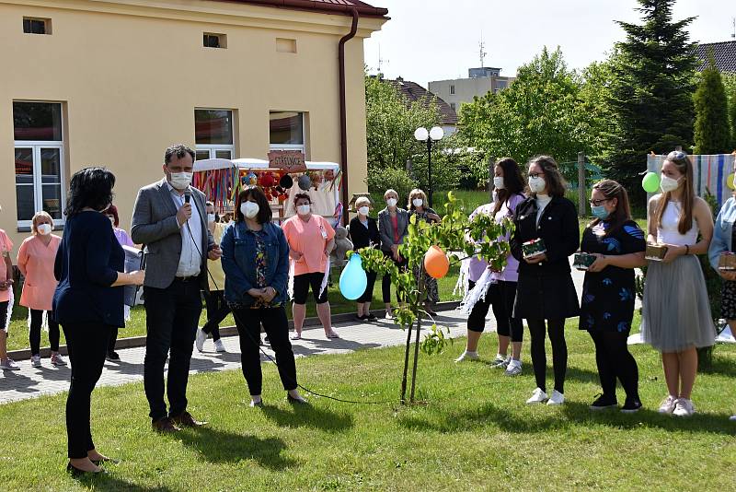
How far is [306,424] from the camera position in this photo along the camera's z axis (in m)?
7.40

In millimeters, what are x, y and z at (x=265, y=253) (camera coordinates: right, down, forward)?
(-861, 66, 7961)

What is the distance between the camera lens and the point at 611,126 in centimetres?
4100

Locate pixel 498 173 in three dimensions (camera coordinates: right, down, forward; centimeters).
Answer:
(125, -69, 911)

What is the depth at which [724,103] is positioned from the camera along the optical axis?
26312mm

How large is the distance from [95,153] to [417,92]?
197 ft

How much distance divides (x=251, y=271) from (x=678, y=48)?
33420mm

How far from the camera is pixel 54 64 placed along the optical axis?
18188 mm

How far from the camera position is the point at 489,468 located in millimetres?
6004

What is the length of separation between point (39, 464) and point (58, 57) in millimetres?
13356

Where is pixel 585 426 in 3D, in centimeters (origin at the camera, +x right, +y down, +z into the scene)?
(159, 131, 691)

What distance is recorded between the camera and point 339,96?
22547mm

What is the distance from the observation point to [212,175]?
17.1m

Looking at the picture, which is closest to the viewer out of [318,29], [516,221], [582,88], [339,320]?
[516,221]

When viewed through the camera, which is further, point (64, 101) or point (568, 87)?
point (568, 87)

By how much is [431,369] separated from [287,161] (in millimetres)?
8671

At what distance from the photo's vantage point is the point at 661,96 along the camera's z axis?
37.4 m

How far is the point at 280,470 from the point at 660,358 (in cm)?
512

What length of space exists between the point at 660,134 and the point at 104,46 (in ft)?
79.6

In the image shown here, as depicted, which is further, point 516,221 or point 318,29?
point 318,29

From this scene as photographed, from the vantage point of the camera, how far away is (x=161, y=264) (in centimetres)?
714

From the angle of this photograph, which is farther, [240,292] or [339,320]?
[339,320]

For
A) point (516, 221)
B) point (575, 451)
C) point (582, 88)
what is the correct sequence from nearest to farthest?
point (575, 451)
point (516, 221)
point (582, 88)
